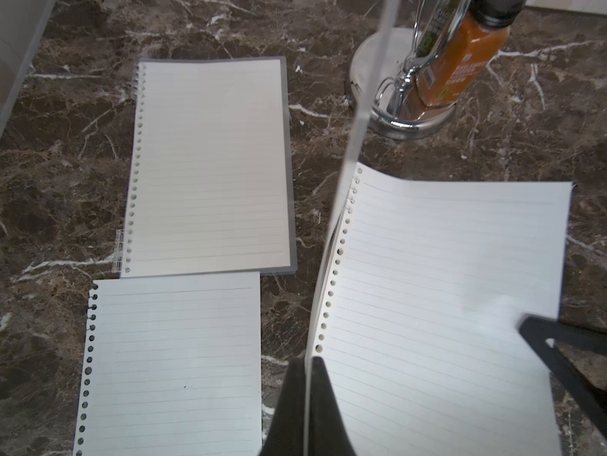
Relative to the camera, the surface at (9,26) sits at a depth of 0.35 m.
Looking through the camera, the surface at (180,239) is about 0.28 m away.
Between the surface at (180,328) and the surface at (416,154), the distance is 0.33 m.
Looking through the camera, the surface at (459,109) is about 0.33 m away.
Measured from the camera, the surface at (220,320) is 0.26 m away.
